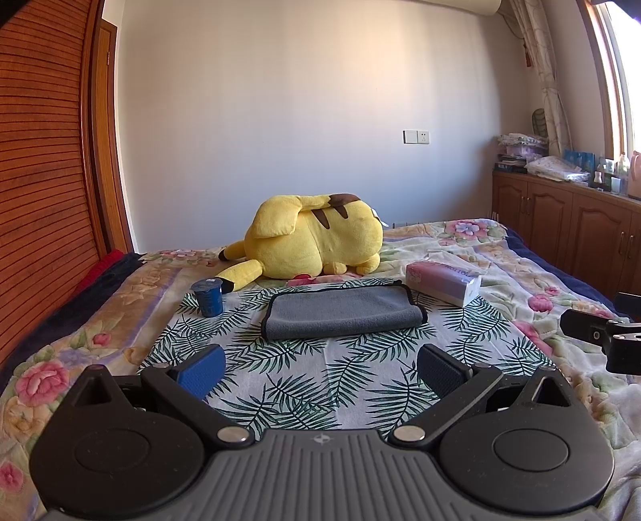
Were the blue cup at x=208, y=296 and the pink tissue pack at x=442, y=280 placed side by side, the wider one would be the pink tissue pack.
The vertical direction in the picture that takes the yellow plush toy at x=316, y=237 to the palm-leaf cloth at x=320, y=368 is down.
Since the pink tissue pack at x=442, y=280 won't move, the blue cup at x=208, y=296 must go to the right in the image to meet it.
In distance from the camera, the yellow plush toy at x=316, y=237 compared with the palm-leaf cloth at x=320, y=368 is farther.
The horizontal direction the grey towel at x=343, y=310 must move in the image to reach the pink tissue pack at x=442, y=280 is right.
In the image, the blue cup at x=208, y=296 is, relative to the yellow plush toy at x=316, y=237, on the left.
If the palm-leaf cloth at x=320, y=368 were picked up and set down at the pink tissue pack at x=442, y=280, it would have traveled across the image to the right.
